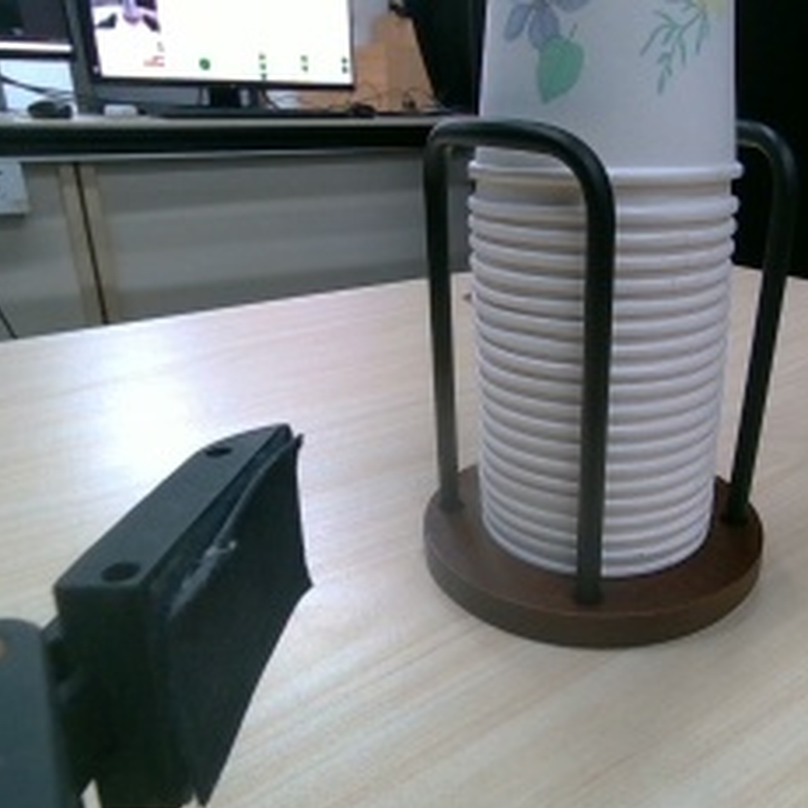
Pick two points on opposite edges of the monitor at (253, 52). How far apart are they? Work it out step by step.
Real span ≈ 56.3 cm
Opposite edges: (85, 52), (351, 52)
Span in pixels = 351 - 85 = 266 px
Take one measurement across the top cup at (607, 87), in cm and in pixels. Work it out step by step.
Real span ≈ 6.0 cm
Opposite edges: (484, 87), (732, 87)
Span in pixels = 732 - 484 = 248 px
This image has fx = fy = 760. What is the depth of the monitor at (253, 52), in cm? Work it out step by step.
Distance from the camera = focal length × real span / span in pixels = 760 × 56.3 / 266 = 160.9 cm
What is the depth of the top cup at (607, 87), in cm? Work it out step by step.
Distance from the camera = focal length × real span / span in pixels = 760 × 6.0 / 248 = 18.4 cm
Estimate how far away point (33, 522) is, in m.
0.26
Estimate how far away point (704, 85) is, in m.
0.18
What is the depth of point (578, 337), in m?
0.19
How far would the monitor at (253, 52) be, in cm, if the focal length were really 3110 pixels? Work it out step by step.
Distance from the camera = focal length × real span / span in pixels = 3110 × 56.3 / 266 = 658.2 cm
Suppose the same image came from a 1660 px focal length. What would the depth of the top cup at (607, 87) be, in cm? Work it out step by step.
Distance from the camera = focal length × real span / span in pixels = 1660 × 6.0 / 248 = 40.2 cm
